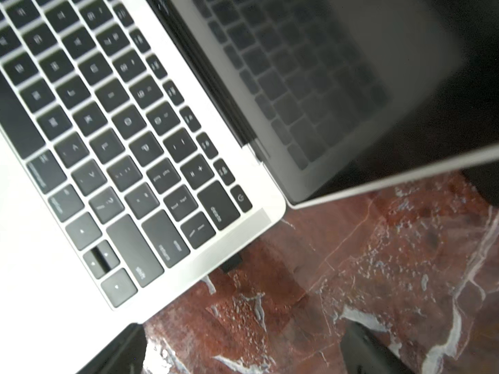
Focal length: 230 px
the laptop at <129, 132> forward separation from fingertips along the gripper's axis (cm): 8.3
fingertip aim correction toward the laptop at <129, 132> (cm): 7.2 left / 6.0 up
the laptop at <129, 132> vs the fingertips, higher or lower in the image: higher
